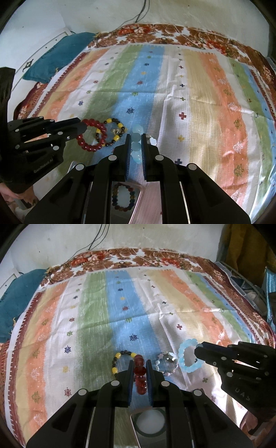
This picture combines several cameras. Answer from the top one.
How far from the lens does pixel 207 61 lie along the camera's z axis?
389mm

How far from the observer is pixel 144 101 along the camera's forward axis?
0.30 metres

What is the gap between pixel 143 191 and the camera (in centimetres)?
17.3

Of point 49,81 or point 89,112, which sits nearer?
point 89,112

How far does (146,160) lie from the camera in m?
0.08

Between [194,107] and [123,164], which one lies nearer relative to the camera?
[123,164]

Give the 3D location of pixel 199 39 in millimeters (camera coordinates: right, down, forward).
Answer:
(410, -488, 492)

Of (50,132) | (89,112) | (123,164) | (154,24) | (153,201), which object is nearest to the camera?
(123,164)

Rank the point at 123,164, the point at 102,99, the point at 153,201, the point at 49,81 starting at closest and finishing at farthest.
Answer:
1. the point at 123,164
2. the point at 153,201
3. the point at 102,99
4. the point at 49,81

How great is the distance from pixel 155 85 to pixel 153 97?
0.173ft

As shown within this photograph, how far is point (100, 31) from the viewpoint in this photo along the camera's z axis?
751 mm

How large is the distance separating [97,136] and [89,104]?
0.13m

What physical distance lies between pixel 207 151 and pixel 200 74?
29.0cm

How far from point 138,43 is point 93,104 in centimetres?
48.3

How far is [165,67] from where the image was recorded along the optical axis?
378mm

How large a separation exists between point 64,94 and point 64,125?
1.194 feet

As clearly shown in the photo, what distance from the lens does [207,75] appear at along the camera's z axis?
1.089 ft

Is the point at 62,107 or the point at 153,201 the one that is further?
the point at 62,107

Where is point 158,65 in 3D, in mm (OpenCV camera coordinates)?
(85, -189, 392)

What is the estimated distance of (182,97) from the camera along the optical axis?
28.4 centimetres

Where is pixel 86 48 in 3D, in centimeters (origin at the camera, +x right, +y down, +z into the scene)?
(-41.3, -52.3, 67.6)

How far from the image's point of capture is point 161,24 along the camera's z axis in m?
0.59

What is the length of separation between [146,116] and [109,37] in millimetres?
785
